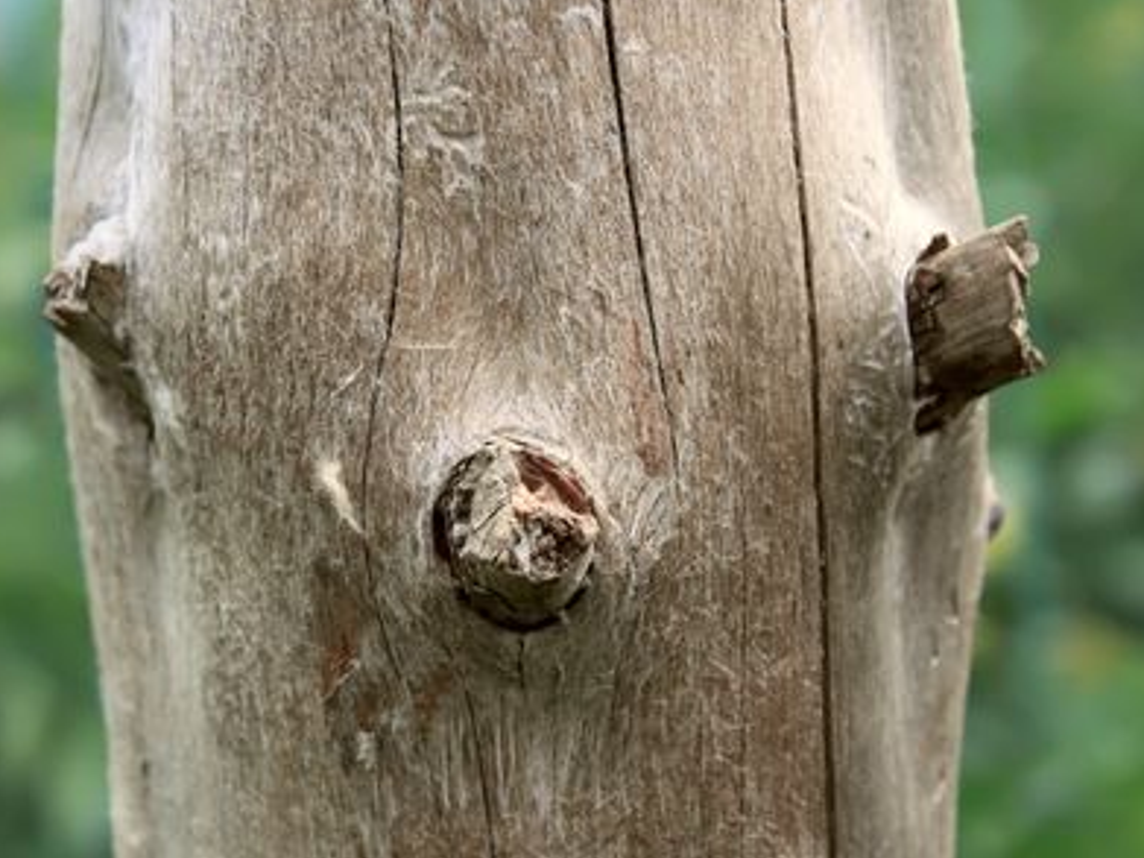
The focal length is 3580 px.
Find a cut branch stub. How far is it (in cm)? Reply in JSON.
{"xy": [969, 320], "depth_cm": 48.0}
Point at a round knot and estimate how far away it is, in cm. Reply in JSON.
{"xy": [516, 531], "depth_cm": 45.4}
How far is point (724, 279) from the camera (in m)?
0.480
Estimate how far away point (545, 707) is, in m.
0.485
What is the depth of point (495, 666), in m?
0.480
